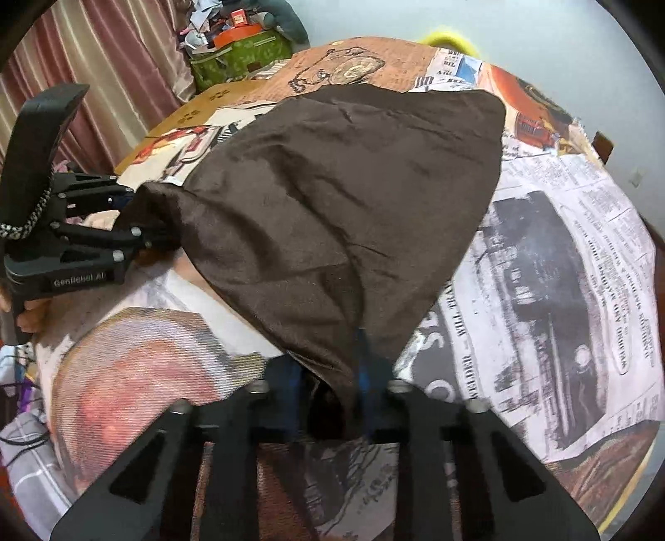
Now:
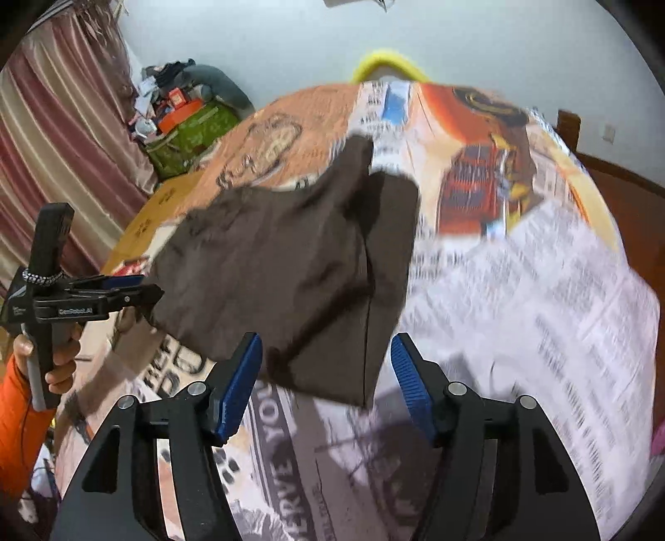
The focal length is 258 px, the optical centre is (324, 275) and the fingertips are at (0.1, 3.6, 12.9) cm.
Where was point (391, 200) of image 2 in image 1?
[491, 107]
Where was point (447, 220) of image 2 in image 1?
[521, 135]
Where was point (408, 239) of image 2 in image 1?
[499, 133]
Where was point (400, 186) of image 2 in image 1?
[496, 101]
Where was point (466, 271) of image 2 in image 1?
[535, 162]
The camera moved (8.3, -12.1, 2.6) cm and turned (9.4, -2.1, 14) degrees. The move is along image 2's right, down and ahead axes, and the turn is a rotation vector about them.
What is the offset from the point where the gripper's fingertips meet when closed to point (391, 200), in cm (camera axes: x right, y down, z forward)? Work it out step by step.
In image 1: (491, 107)
Lens distortion: too large to triangulate
Depth ≈ 17.5 cm
Right of the camera ≈ 4.8 cm
Down from the camera ≈ -5.4 cm
Offset = (right, down, depth) − fingertips = (4.8, -5.4, 17.5) − (0.1, 3.6, 12.9) = (4.7, -9.0, 4.6) cm
If I closed now, would that point be between the fingertips? no
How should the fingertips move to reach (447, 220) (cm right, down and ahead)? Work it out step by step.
In image 1: (521, 135)
Lens distortion: too large to triangulate
Depth ≈ 16.9 cm
Right of the camera ≈ 8.9 cm
Down from the camera ≈ -4.0 cm
Offset = (right, down, depth) − fingertips = (8.9, -4.0, 16.9) − (0.1, 3.6, 12.9) = (8.8, -7.6, 4.0) cm
If I closed now, would that point be between the fingertips? no
